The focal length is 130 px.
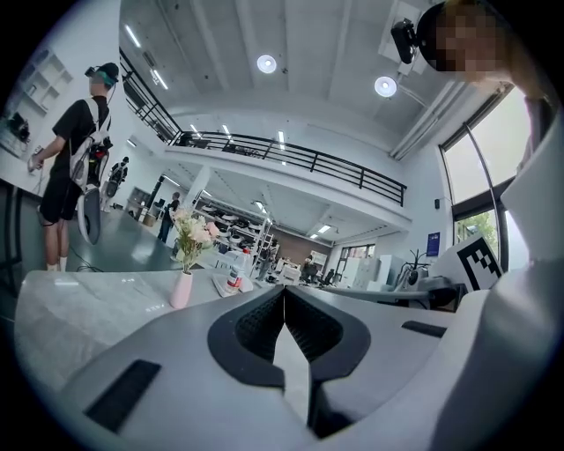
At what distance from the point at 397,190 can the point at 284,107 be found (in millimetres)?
4305

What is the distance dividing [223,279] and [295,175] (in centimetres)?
259.0

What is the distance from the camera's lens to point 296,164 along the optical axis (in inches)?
125.39

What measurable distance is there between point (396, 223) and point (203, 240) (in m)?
3.60

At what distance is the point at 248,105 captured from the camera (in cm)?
371.0

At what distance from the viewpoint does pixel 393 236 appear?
298.6 centimetres

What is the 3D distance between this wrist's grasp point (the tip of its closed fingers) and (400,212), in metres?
3.64

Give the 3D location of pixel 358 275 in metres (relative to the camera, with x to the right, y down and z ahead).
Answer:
(2.187, 1.522, 3.400)

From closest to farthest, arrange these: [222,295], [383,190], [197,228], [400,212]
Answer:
1. [197,228]
2. [222,295]
3. [400,212]
4. [383,190]

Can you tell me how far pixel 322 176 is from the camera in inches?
108.35

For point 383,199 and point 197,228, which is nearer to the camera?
point 197,228

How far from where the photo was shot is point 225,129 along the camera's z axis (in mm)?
5486

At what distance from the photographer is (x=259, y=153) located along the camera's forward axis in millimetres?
3493

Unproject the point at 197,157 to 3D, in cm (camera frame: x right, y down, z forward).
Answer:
(-242.1, -188.1, 320.3)

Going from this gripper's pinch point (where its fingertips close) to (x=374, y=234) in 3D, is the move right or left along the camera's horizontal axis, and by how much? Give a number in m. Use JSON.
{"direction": "right", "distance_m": 3.030}

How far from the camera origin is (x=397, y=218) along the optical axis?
2.56 m

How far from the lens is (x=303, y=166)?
3.14 m

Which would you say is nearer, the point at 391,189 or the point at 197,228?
the point at 197,228

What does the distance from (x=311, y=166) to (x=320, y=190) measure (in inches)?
34.18

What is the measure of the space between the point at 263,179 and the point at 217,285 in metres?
2.67

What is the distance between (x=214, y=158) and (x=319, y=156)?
2.83m

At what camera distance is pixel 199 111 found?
13.184ft

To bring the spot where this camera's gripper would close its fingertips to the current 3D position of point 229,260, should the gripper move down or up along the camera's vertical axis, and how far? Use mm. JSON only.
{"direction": "down", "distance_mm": 912}

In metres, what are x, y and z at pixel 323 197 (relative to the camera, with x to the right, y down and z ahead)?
(0.881, -0.537, 2.744)

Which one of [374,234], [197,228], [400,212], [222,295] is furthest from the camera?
[374,234]

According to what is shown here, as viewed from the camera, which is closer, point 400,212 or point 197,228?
point 197,228

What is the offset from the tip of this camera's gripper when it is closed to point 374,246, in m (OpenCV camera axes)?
(3.064, 0.735, 3.814)
